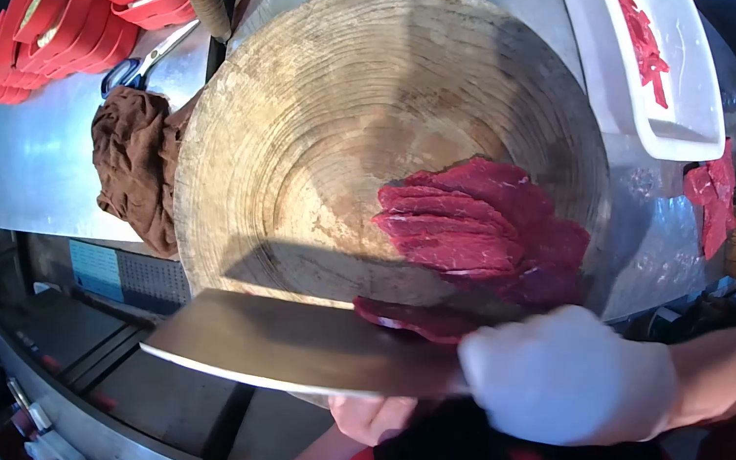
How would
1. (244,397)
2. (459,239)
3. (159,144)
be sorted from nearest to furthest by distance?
(459,239) → (159,144) → (244,397)

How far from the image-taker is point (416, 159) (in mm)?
222

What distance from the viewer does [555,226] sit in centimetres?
22.9

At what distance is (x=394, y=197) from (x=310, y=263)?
0.086 meters

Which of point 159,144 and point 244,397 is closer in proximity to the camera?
point 159,144

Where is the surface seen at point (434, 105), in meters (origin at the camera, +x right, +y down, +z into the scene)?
(0.051, -0.095, 0.213)

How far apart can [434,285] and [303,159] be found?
5.69 inches

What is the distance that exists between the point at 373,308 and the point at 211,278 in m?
0.143

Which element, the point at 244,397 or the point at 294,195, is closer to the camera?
the point at 294,195

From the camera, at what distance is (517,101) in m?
0.212

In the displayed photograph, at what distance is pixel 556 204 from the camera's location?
23.1cm

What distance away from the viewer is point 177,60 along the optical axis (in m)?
0.276

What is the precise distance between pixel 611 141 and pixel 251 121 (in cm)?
46.6

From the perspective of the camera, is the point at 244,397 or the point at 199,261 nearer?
the point at 199,261

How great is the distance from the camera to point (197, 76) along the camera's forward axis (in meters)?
0.281

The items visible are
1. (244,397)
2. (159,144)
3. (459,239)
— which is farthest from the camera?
(244,397)

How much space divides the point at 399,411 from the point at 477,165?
181 millimetres

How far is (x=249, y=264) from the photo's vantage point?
236 mm

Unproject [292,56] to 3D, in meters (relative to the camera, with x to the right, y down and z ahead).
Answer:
(-0.059, -0.133, 0.199)

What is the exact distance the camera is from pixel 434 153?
0.221 metres

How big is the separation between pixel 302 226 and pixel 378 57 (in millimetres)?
144

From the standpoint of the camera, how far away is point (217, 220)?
22.6 cm

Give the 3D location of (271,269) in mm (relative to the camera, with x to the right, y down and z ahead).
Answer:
(-79, 33, 237)
